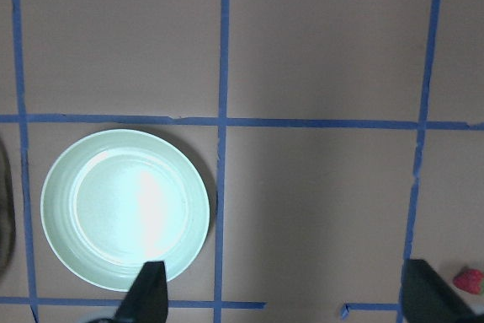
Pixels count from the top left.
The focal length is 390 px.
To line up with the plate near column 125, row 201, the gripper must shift left.
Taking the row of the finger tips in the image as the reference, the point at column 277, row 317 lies below it.
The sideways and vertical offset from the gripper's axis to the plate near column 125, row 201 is 17.4 cm to the left and 5.5 cm down.
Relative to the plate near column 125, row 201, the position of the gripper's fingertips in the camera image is lower.
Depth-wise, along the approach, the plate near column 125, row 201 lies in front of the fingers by 30.5 cm.
